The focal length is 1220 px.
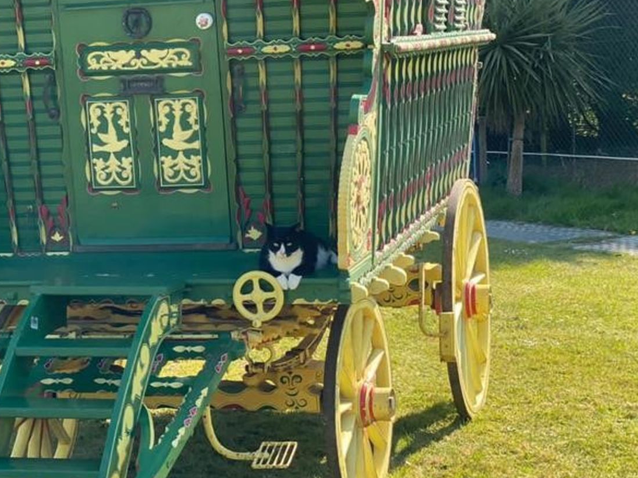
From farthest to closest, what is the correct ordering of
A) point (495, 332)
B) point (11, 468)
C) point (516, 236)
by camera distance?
1. point (516, 236)
2. point (495, 332)
3. point (11, 468)

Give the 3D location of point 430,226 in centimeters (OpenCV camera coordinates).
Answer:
(58, -7, 645)

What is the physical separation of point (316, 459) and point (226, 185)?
158 centimetres

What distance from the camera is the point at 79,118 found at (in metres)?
5.07

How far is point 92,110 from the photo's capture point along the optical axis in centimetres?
504

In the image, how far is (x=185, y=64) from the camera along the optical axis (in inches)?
194

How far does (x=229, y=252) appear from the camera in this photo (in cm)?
513

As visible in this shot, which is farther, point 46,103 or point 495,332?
point 495,332

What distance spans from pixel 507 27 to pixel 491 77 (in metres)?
0.51

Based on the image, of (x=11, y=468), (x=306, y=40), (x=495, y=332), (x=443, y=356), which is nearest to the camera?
(x=11, y=468)

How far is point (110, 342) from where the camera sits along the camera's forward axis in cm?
440

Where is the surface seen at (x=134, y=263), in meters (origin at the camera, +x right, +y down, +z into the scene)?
(-0.76, 0.10, 5.00)

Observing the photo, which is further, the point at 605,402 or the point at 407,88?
the point at 605,402

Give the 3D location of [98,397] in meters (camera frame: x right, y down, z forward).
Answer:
(-1.02, 0.73, 5.58)

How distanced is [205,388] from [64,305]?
0.78 m

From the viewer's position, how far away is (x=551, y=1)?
12.5 m

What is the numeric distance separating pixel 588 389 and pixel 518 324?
1549 mm

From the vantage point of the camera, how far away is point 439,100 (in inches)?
246

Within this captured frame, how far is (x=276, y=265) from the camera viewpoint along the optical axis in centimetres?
467

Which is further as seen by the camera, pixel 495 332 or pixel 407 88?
pixel 495 332

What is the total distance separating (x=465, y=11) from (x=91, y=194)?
2607 mm

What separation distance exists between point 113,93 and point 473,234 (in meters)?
2.56

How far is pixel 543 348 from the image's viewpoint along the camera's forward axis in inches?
303
